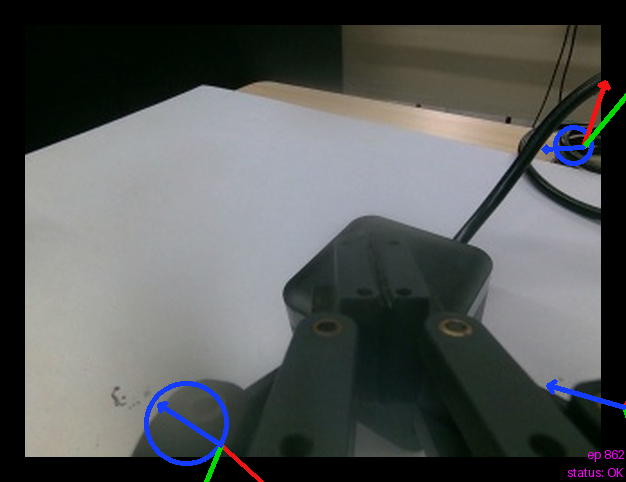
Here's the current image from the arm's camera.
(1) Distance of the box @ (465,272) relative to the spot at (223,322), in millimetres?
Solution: 127 mm
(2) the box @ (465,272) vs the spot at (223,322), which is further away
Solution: the spot at (223,322)
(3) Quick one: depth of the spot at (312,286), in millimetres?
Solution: 131 mm
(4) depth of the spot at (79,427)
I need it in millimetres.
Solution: 172 mm
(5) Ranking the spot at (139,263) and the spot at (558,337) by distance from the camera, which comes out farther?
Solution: the spot at (139,263)
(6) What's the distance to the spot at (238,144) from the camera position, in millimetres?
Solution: 381 mm
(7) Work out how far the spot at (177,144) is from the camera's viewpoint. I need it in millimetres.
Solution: 401 mm
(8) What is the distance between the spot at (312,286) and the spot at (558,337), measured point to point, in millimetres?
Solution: 122 mm
